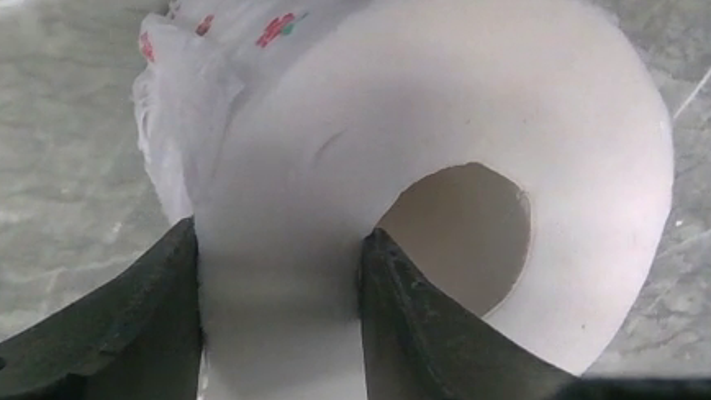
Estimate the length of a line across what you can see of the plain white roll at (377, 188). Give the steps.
Physical size ≈ 9.6 cm
Edge pixels: (199, 238), (664, 108)
Apparent size = √((664 - 199)² + (238 - 108)²) = 483 px
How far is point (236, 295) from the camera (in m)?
0.13
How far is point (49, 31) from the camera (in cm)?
22.2
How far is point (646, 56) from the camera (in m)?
0.30
